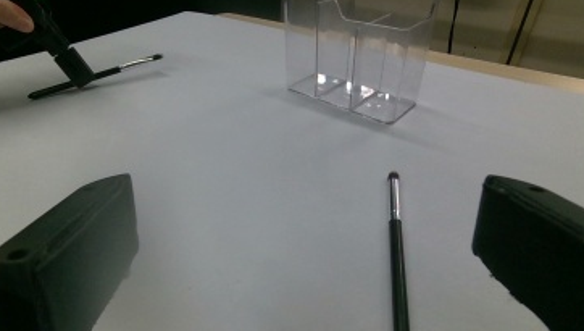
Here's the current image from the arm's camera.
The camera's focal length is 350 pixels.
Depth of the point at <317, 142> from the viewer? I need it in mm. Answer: 301mm
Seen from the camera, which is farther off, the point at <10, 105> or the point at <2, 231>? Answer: The point at <10, 105>
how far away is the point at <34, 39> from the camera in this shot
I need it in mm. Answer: 329mm
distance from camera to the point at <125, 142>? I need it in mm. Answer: 305mm
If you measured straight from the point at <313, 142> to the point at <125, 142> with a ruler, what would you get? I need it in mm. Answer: 168mm
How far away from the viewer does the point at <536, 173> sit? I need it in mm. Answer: 264mm
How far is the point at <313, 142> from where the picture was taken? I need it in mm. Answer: 301mm
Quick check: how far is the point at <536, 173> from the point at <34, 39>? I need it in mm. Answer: 456mm
